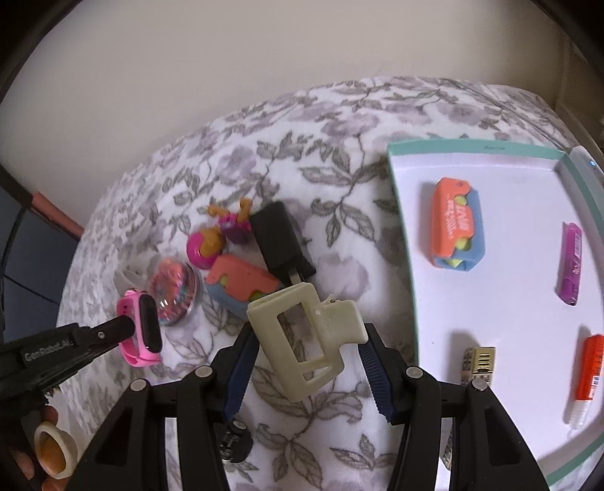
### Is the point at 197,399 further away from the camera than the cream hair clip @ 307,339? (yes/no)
No.

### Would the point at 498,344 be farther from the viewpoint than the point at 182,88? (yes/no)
No.

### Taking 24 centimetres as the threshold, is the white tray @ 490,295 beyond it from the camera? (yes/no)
No.

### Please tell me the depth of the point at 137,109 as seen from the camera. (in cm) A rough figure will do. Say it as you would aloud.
Thirty-four centimetres.

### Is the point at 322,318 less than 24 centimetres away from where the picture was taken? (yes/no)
Yes.

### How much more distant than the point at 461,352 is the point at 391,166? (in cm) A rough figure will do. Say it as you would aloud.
Four centimetres.

